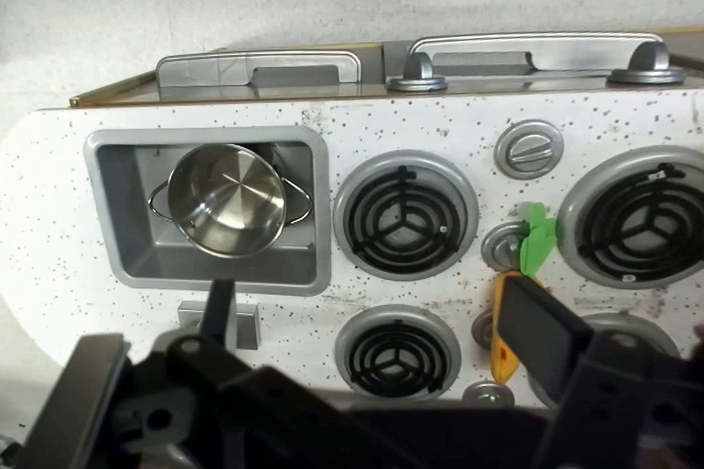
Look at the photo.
The silver pot is approximately 13 cm in width.
The straight-line distance between the silver pot at pixel (227, 200) and the sink at pixel (172, 268) is 11 cm.
